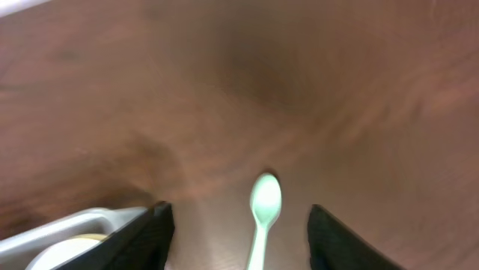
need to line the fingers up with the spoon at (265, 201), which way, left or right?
To bring the tool in line with the spoon at (265, 201), nudge it right.
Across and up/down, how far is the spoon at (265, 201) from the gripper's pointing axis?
To line the gripper up with the spoon at (265, 201) in its own frame, it should move 31 millimetres to the right and 116 millimetres down.
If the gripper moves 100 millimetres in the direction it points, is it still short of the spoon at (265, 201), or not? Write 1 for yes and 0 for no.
1
